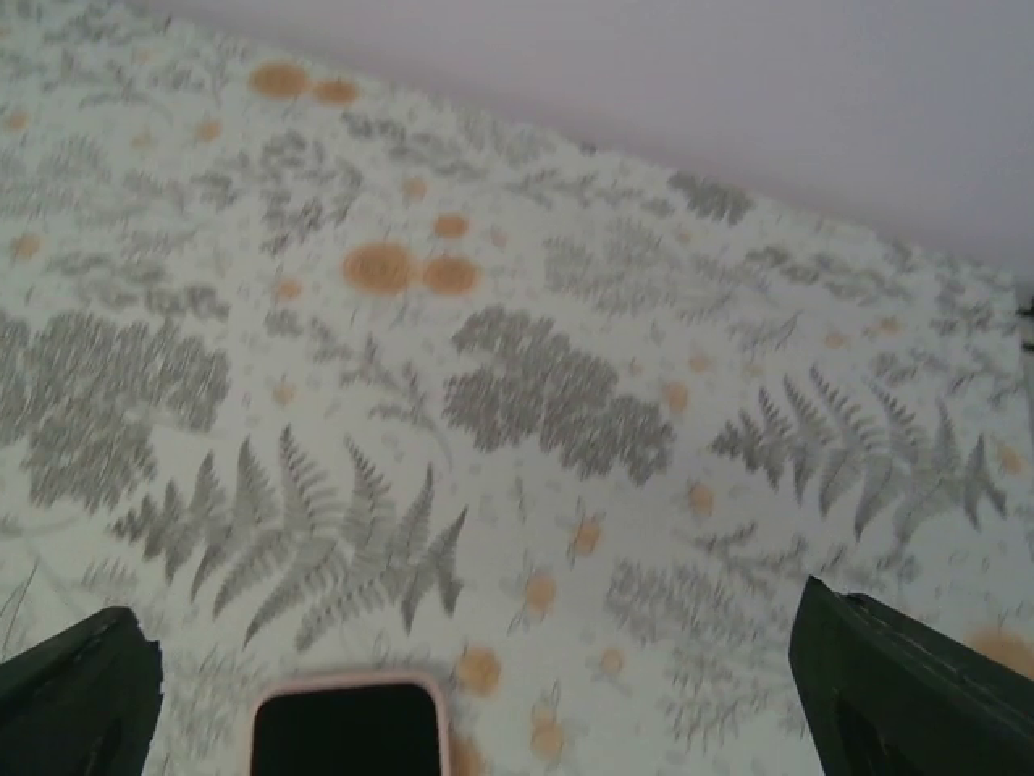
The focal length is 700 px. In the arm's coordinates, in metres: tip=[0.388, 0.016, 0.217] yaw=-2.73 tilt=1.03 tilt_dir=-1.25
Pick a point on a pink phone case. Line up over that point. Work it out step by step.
Pink phone case: pixel (322, 683)
Spot straight below the gripper: (419, 774)
Error right in the image ≈ -0.041 m
Error up in the image ≈ 0.031 m
Image right, in the arm's axes = (cos(yaw), sin(yaw)) = (cos(-2.73), sin(-2.73)) = (-0.916, -0.400)
Image up, in the arm's axes = (-sin(yaw), cos(yaw)) = (0.400, -0.916)
Move = error right * image right + error up * image up = -0.041 * (-0.916, -0.400) + 0.031 * (0.400, -0.916) = (0.050, -0.012) m
Target = tip + move = (0.388, 0.016) + (0.050, -0.012) = (0.438, 0.004) m
Distance to move = sqrt(0.050^2 + (-0.012)^2) = 0.051 m
Lined up before the move (within 0.02 m)? 0.051 >= 0.02, so no
